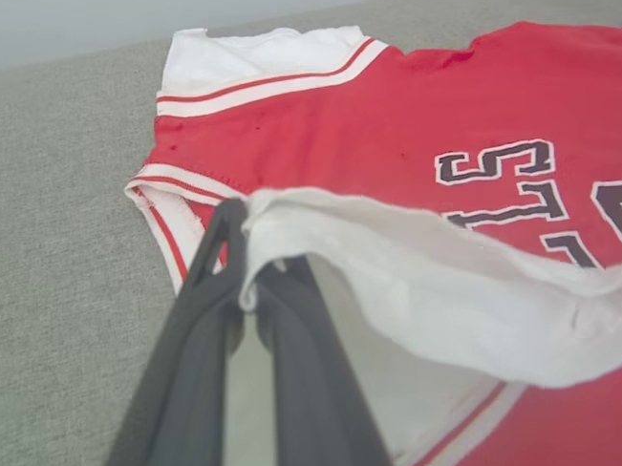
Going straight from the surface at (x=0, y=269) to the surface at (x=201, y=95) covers 0.149 m.
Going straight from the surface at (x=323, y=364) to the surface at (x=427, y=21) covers 0.378 m.
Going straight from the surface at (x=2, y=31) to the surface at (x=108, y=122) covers 0.288 m.
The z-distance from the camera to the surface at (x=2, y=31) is 0.445 m.
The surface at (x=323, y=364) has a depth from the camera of 0.068 m.
